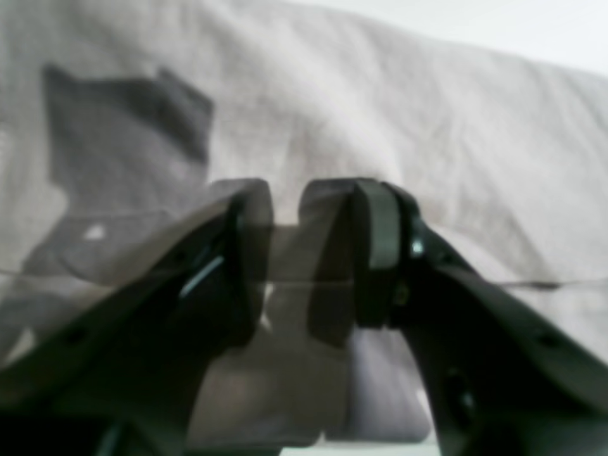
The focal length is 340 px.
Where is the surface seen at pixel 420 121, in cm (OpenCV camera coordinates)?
(4.9, -4.5, 14.4)

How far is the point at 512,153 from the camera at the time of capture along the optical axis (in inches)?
5.85

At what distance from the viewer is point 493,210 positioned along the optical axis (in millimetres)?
144

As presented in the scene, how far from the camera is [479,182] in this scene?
0.472ft

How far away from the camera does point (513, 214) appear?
0.475 ft

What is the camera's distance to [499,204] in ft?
0.47

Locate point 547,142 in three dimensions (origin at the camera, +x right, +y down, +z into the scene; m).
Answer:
(0.111, -0.039, 0.152)

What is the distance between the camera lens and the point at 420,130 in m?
0.14

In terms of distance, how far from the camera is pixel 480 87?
146mm

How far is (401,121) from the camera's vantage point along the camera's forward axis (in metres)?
0.14

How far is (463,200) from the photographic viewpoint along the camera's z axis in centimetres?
14.3

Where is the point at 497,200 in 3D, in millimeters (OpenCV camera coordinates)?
(83, -12, 144)
